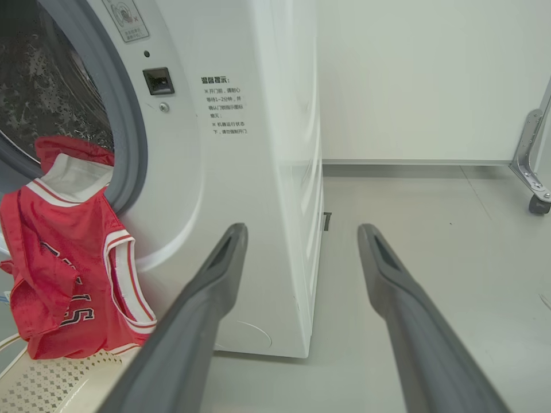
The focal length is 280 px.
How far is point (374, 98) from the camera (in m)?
0.764
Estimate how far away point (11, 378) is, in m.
0.391
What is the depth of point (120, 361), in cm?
49.9
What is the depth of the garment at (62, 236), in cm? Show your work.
Actual size: about 33.5 cm
Opposite edges: (37, 140), (93, 353)
Size in pixels = sqrt((93 - 37)^2 + (353 - 140)^2) = 220 px
Depth = focal length * actual size / size in pixels = 280 * 33.5 / 220 = 42.6 cm
